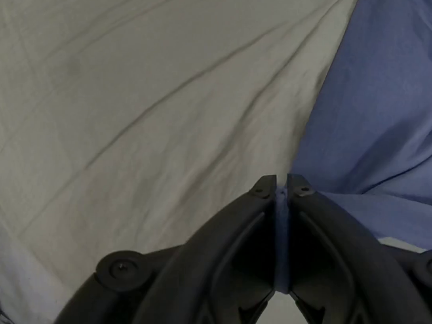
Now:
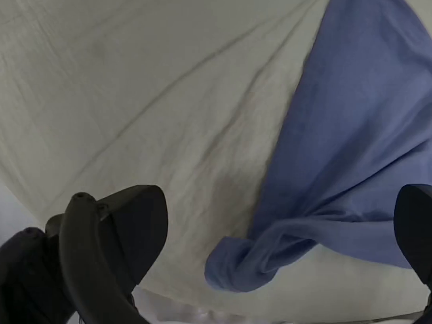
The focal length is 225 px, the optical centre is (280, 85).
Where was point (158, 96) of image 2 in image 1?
[136, 121]
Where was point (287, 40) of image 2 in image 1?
[297, 53]
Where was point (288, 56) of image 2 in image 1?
[298, 72]
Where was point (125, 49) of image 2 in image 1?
[103, 65]
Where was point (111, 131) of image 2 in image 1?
[83, 160]
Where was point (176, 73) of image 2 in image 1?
[158, 95]
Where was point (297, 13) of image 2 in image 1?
[311, 20]
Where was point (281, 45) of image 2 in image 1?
[290, 59]
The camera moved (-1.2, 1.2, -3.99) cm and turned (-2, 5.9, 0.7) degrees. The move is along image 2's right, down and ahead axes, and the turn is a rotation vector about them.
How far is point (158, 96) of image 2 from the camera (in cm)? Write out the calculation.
Match in image 1: (136, 121)
Lens distortion: too large to triangulate
Estimated depth ~ 15.3 cm
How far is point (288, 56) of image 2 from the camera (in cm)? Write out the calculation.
Match in image 1: (298, 72)
Lens distortion: small
Corrected for the turn = (298, 72) rotated by (2, -5.9, -0.7) degrees = (275, 64)
Shift in x = 275 - 288 = -13 px
Pixels from centre = 275 - 280 = -5 px
Depth = (focal length * move right - pixels from centre * move ahead) / shift = (225 * (-1.2) - (-5) * (-3.99)) / (-13) = (-270 - 19.95) / (-13) = -289.95 / (-13) = 22.3 cm
